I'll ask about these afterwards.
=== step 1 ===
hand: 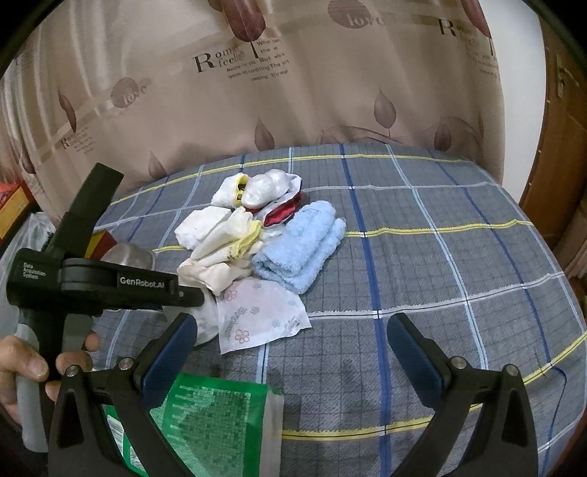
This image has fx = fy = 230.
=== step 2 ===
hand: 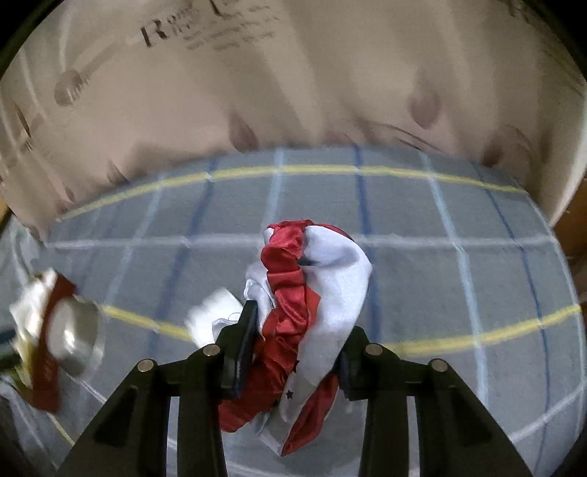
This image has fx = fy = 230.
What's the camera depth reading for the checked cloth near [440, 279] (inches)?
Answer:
6.8 in
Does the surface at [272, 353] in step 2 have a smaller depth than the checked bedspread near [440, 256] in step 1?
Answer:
yes
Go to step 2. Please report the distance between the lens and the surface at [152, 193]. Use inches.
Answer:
12.6 in
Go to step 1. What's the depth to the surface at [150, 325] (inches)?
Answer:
8.7 in
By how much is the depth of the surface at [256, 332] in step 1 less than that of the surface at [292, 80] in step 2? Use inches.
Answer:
1.4 in
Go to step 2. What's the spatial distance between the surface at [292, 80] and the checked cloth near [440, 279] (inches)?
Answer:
10.9 in
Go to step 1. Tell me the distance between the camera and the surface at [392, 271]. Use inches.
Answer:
8.9 in
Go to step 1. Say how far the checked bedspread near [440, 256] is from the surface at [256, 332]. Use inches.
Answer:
8.7 in
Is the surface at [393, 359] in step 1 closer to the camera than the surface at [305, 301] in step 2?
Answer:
no
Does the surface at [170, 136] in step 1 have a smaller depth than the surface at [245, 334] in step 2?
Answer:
no
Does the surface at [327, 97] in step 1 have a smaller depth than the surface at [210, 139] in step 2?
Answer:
no
